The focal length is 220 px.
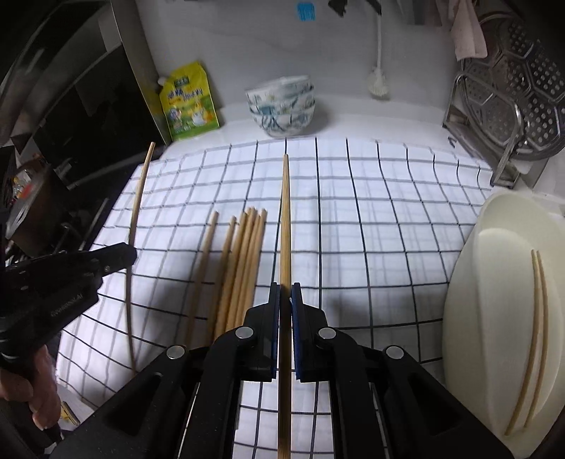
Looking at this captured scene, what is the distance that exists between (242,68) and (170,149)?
24.2cm

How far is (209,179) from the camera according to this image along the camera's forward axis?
12.33 inches

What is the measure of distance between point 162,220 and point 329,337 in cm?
29.1

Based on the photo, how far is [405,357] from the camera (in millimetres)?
59

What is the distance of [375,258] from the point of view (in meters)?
0.210

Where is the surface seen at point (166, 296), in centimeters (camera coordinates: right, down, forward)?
(-13.2, 6.3, 21.3)

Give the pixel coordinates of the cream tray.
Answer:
(494, 282)

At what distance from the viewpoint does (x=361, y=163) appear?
0.954ft

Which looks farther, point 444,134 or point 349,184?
point 444,134

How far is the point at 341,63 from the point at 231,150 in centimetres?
29.2

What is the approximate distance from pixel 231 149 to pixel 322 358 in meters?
0.343

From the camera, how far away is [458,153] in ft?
1.000

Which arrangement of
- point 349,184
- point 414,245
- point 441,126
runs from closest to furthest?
point 414,245
point 349,184
point 441,126

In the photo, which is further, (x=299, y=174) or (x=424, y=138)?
(x=424, y=138)

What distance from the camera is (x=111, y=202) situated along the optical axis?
34.7 cm

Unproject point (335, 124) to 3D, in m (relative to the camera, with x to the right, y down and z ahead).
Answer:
(0.104, -0.232, 0.380)

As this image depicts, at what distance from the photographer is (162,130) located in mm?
395

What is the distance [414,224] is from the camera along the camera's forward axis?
0.744 ft
